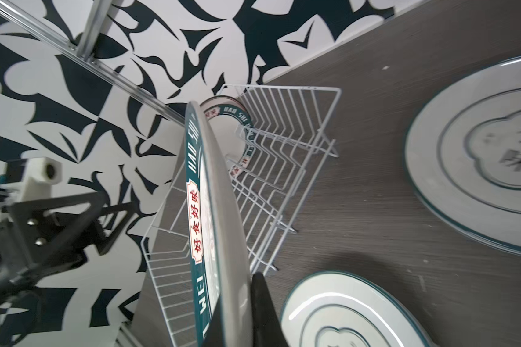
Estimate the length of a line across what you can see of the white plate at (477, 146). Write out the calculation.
Real span ≈ 18.7 cm
Opposite edges: (477, 72), (477, 240)
Span in the image = 240 - 72 = 168 px
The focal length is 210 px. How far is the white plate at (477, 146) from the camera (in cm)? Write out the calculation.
Distance from the camera = focal length × real span / span in the image = 210 × 18.7 / 168 = 23.4 cm
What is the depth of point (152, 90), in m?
0.810
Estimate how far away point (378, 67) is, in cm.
38.6
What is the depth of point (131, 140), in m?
0.765
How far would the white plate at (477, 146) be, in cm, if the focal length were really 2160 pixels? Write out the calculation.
Distance from the camera = focal length × real span / span in the image = 2160 × 18.7 / 168 = 240.4 cm
